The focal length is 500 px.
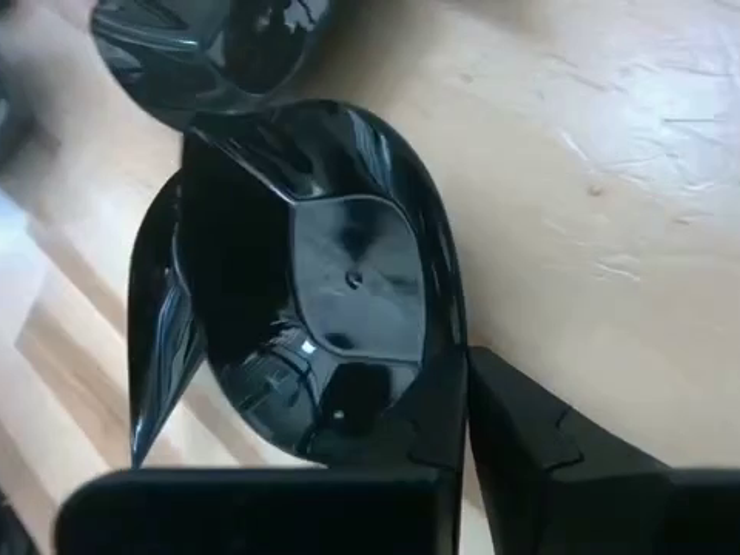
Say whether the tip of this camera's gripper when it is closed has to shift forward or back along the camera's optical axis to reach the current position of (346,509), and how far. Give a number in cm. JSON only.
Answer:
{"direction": "back", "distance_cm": 7.2}

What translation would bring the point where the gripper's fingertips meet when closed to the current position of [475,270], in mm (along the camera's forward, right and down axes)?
(26, 8, -21)

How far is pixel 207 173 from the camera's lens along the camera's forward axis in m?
0.133

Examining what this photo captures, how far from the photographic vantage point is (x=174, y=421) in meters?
0.189

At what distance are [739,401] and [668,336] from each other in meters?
0.020

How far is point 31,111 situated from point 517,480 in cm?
26.6

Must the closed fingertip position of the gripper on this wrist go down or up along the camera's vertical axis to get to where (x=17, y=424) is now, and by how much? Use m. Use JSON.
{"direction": "down", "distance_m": 0.049}

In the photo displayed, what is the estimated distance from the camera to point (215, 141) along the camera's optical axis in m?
0.130

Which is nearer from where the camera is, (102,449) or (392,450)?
(392,450)

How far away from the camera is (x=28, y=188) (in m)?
0.244

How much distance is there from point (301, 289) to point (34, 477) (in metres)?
0.189

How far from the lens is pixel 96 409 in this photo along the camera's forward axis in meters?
0.215

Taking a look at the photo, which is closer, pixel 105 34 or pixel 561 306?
pixel 561 306

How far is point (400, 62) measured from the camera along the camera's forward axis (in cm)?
14.7

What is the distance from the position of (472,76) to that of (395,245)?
55 millimetres

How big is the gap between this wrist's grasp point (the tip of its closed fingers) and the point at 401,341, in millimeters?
19

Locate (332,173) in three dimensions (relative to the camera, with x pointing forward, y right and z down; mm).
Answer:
(121, -9, -25)

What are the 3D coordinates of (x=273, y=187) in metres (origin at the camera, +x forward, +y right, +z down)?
(0.128, -0.024, -0.023)

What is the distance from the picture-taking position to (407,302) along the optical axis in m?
0.119

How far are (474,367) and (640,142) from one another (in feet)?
0.230

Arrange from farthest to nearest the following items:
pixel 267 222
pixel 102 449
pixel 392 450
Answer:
pixel 102 449
pixel 267 222
pixel 392 450

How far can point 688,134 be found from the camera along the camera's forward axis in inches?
4.26

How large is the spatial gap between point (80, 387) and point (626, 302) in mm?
214

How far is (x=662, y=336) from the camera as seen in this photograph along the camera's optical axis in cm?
11.0

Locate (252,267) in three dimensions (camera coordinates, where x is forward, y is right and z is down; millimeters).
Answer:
(134, -30, -3)

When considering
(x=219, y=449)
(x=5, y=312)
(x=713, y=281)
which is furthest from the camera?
(x=5, y=312)

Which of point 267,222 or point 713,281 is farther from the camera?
point 267,222
